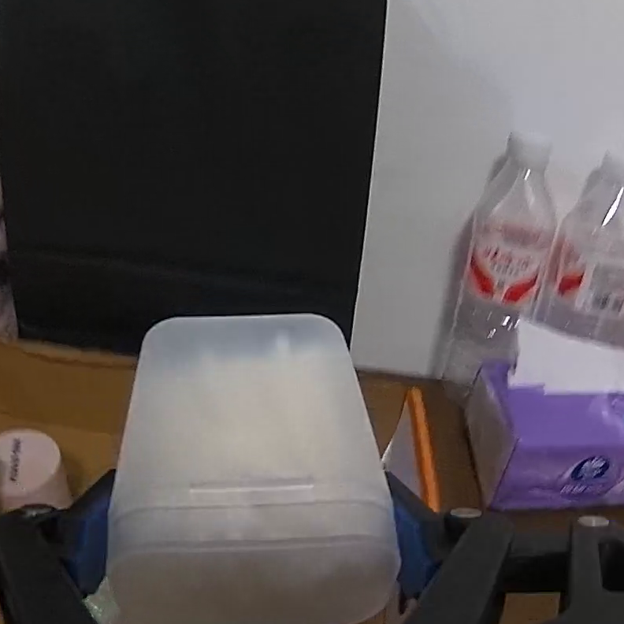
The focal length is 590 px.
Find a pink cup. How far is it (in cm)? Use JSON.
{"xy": [27, 458], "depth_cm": 32.4}
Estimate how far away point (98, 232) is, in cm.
37.7
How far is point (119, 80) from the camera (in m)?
0.323
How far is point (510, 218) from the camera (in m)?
0.383
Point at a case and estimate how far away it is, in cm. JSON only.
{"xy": [252, 470], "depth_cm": 11.6}
